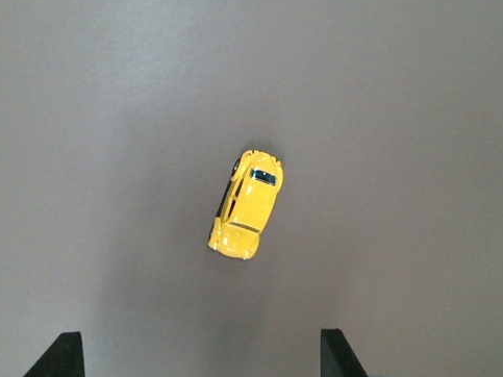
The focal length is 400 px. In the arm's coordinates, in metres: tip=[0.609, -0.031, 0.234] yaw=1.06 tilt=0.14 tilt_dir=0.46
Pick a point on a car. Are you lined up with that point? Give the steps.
Car: pixel (248, 203)
Spot straight below the gripper: (188, 202)
Gap right in the picture: about 0.054 m
Gap up in the picture: about 0.004 m
Picture right, in the arm's axes = (cos(yaw), sin(yaw)) = (cos(1.06), sin(1.06)) = (0.489, 0.872)
Picture up, in the arm's axes = (-sin(yaw), cos(yaw)) = (-0.872, 0.489)
Move = gap right * picture right + gap up * picture up = 0.054 * (0.489, 0.872) + 0.004 * (-0.872, 0.489) = (0.023, 0.049) m
Target = tip + move = (0.609, -0.031) + (0.023, 0.049) = (0.632, 0.018) m
Distance to move = sqrt(0.023^2 + 0.049^2) = 0.054 m
Lined up (within 0.02 m)? 0.054 >= 0.02, so no
